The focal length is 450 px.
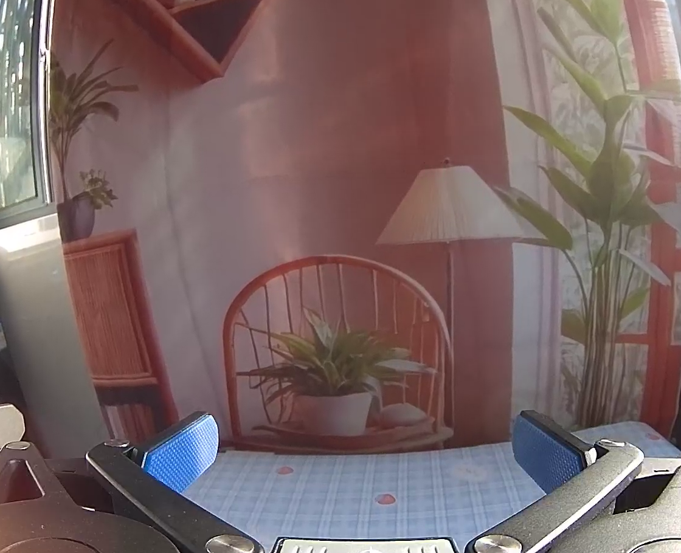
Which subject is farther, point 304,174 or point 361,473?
point 304,174

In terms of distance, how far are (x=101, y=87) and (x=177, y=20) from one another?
0.643 feet

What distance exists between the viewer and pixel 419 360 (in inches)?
30.90

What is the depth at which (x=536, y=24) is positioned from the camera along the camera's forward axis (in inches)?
25.42

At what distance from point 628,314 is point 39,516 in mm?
890

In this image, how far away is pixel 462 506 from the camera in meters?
0.544

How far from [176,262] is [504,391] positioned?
64.6 cm

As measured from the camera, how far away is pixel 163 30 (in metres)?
0.713

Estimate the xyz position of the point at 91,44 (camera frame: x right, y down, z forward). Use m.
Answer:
(-0.506, -0.474, 0.731)

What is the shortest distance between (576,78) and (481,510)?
2.325 ft

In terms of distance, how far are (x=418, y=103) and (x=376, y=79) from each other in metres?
0.078

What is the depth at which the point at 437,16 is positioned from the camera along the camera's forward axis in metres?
0.661

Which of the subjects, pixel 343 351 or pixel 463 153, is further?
pixel 343 351

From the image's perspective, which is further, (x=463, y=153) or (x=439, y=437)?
(x=439, y=437)

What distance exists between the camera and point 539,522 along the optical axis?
5.8 cm

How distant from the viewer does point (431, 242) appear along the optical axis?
0.738m

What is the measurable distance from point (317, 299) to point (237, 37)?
19.05 inches

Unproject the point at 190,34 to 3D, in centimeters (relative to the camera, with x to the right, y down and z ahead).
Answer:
(-27.5, -44.0, 71.0)

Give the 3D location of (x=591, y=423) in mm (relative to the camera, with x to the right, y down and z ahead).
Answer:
(500, 288, 774)

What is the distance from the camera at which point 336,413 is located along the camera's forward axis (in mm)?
816

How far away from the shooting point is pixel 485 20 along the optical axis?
0.654m
